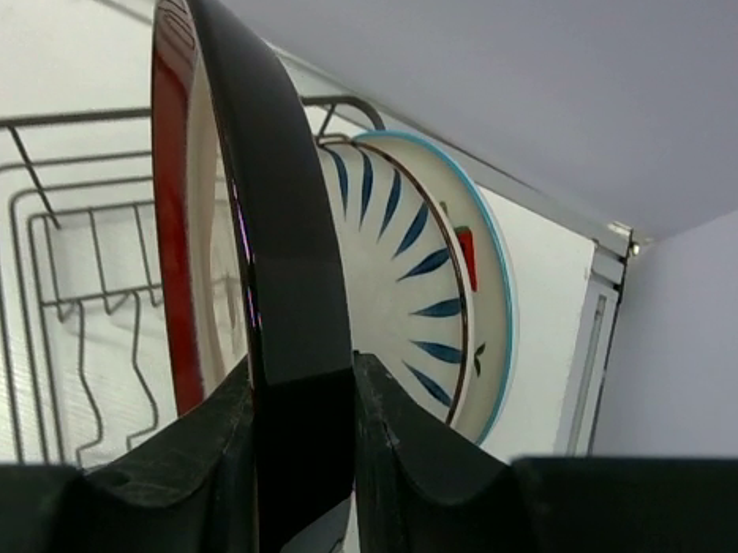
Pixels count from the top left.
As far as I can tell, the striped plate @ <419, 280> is 31.8 cm from the camera.
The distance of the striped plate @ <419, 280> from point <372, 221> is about 4.5 cm.
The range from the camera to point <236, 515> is 8.7 cm.
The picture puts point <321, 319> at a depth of 11.8 cm.
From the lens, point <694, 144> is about 48.7 cm away.
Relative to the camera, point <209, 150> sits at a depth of 21.6 cm.
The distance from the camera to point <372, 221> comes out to 34.0 cm.
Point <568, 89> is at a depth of 47.5 cm.
